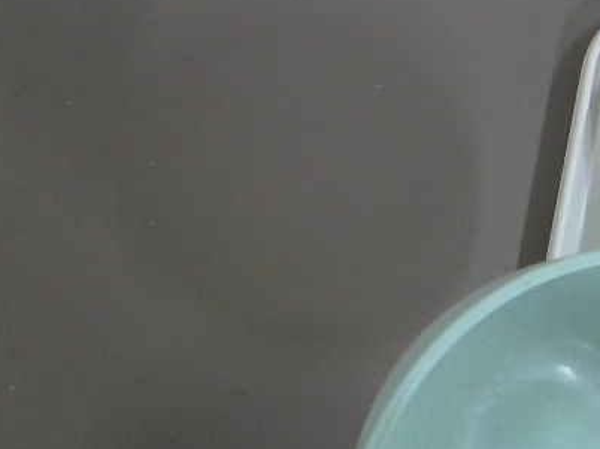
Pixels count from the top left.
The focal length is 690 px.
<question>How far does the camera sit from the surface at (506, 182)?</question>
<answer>around 28.7 cm</answer>
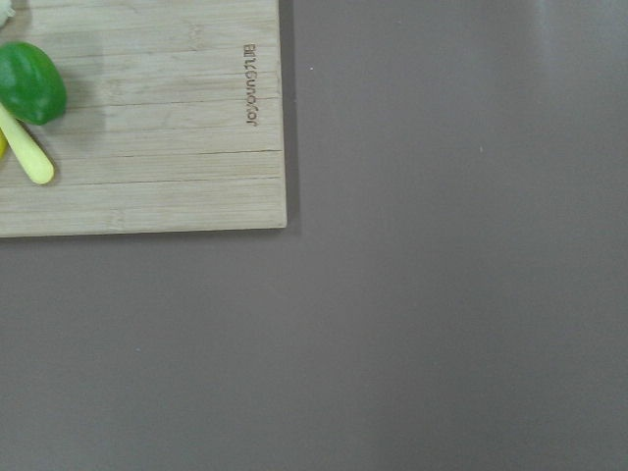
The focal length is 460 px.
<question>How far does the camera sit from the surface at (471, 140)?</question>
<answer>around 38.8 cm</answer>
